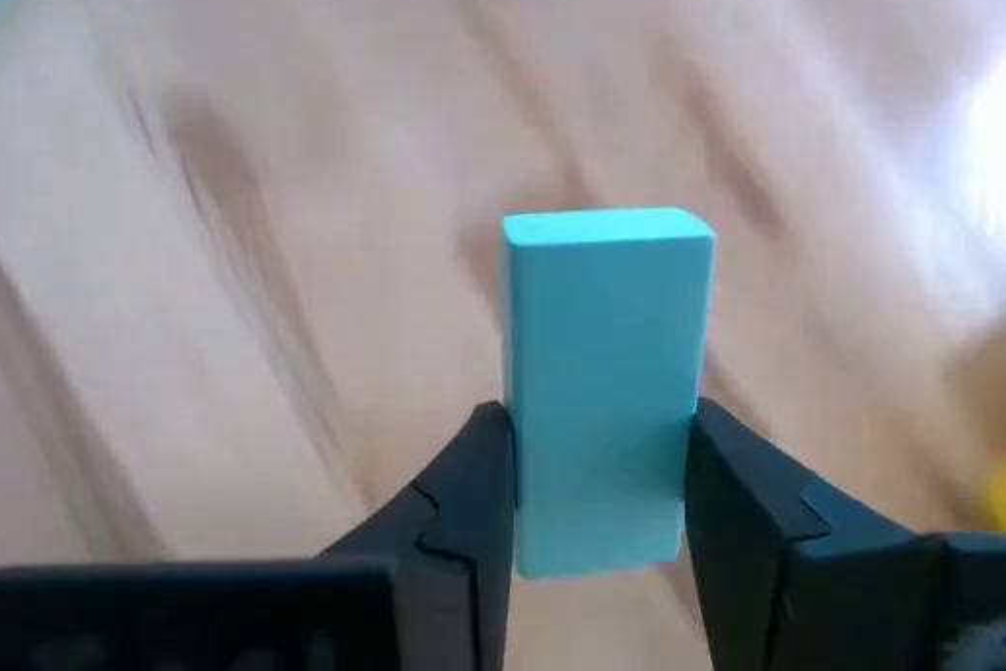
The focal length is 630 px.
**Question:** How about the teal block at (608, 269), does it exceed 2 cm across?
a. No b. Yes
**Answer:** b. Yes

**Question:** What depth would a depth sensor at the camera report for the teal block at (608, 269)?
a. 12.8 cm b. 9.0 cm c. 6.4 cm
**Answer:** b. 9.0 cm

